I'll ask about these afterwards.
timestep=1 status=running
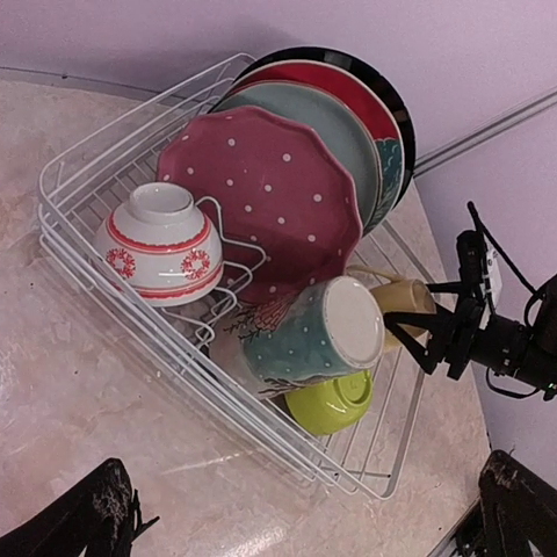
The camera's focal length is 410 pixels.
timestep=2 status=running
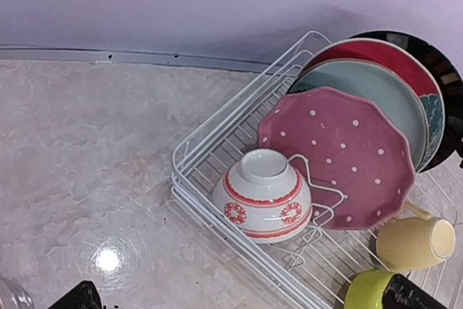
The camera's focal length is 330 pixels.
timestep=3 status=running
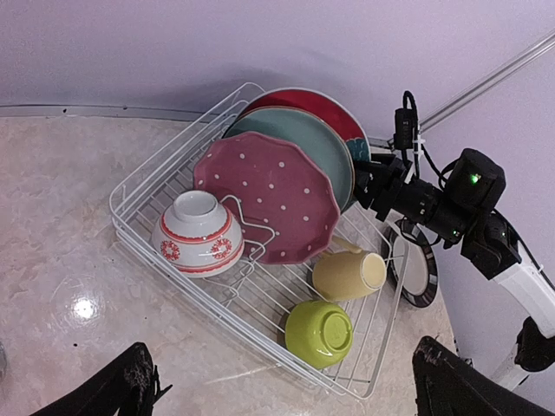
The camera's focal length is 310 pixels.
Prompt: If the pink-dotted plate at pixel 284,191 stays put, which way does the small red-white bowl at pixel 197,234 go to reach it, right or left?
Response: right

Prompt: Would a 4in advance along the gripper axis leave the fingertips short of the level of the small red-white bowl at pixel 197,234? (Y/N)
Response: Y

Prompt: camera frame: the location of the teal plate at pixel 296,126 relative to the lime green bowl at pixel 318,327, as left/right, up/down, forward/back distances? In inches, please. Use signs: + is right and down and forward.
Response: (-1.3, -10.4, -1.2)

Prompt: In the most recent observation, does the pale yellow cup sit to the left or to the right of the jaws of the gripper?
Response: right

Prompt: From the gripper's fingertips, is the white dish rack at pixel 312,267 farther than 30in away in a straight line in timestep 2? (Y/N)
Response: N

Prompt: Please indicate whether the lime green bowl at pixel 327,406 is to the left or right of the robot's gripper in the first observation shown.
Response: right

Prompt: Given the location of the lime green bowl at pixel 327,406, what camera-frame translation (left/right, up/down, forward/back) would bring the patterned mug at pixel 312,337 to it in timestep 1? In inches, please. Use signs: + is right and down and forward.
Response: (0.7, 3.3, 3.7)

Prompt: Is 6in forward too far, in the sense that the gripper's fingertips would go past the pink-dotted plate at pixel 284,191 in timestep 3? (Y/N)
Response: N

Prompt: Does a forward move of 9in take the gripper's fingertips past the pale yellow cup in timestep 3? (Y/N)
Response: N

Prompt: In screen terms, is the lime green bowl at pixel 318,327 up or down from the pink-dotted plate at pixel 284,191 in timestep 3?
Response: down

